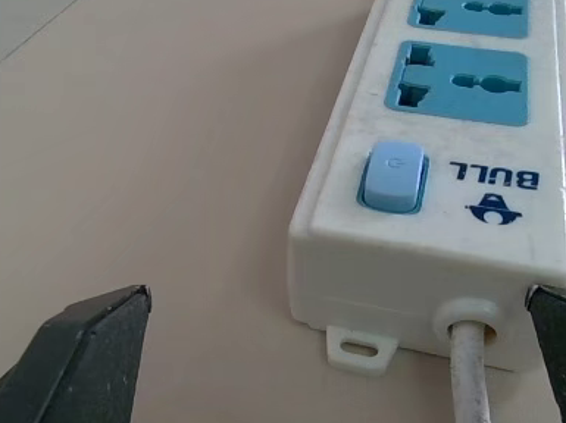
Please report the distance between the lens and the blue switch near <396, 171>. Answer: 118 millimeters
